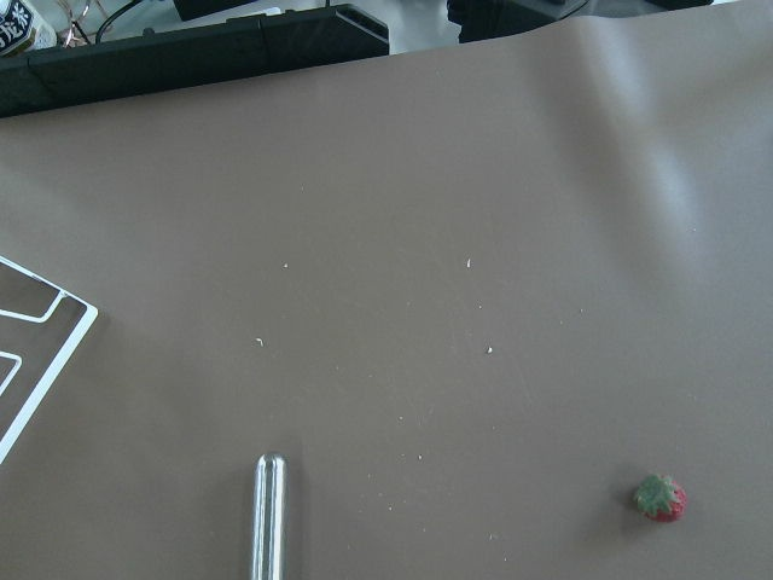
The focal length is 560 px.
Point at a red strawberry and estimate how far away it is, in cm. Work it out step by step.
Position in the image: (661, 498)
Edges: (660, 475), (660, 521)
Span in pixels = 521 − 475 = 46 px
Real span ≈ 3.1 cm
Distance = focal length × real span ÷ span in pixels = 560 × 3.1 ÷ 46 = 37.7 cm
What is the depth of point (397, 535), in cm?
39.9
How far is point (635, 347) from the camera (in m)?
0.438
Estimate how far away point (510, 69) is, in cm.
50.1
